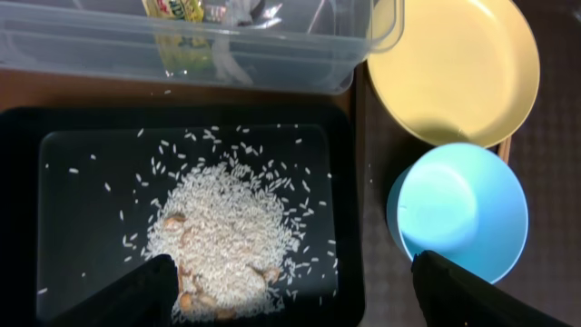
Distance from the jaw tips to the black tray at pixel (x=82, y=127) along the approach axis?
16.2 cm along the approach axis.
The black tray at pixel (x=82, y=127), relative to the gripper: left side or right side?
left
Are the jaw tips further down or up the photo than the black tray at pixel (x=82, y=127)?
The jaw tips are further down in the photo.
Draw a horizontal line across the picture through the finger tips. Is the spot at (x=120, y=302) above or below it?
In the picture, the spot at (x=120, y=302) is below the finger tips.
